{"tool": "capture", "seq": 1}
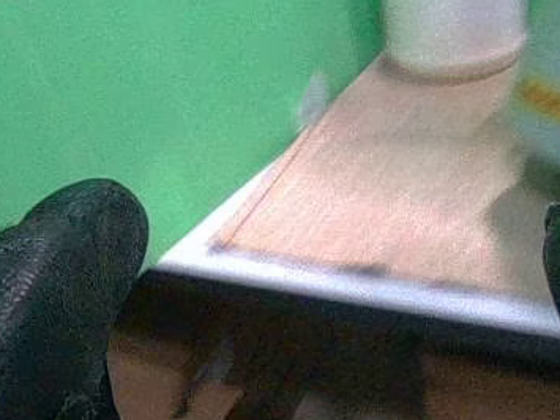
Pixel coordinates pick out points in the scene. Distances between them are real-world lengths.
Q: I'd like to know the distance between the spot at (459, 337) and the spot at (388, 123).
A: 18.0 centimeters.
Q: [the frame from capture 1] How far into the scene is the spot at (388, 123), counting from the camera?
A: 41.9 centimeters.
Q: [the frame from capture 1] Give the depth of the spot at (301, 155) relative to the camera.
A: 40.6 centimeters.
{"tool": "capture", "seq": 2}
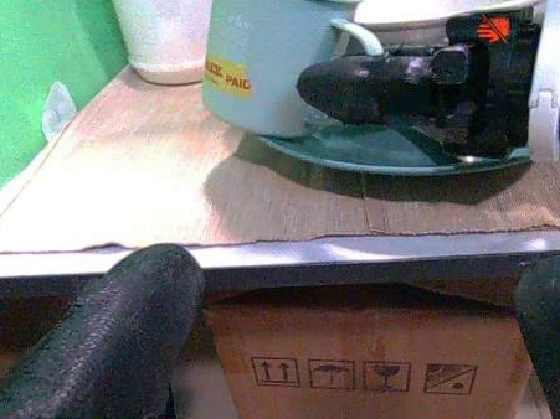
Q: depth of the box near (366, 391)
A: 51.6 centimeters.
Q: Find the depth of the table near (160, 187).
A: 31.9 centimeters.
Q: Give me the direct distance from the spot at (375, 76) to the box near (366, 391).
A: 40.3 centimeters.
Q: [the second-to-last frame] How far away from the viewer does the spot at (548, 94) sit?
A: 26.5 centimeters.
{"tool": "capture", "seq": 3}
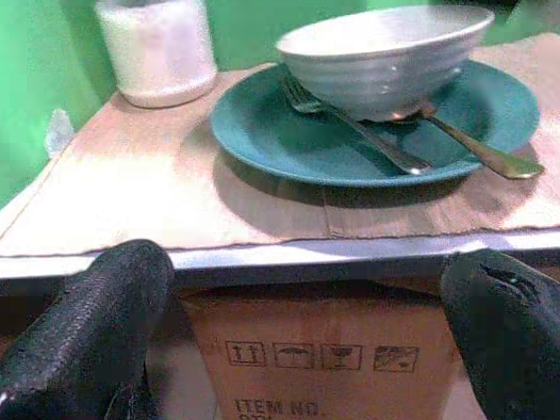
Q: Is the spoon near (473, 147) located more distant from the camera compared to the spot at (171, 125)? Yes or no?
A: No.
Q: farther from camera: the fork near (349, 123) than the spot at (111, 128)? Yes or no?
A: No.
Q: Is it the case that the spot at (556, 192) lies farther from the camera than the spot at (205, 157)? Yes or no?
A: No.
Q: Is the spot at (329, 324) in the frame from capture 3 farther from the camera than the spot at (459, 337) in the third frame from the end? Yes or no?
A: Yes.
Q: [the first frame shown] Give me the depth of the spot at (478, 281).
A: 28.9 centimeters.
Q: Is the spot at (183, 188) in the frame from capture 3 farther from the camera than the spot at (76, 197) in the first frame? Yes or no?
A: Yes.
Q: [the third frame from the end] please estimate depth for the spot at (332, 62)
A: 45.4 centimeters.
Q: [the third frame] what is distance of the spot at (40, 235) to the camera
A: 28.6 centimeters.
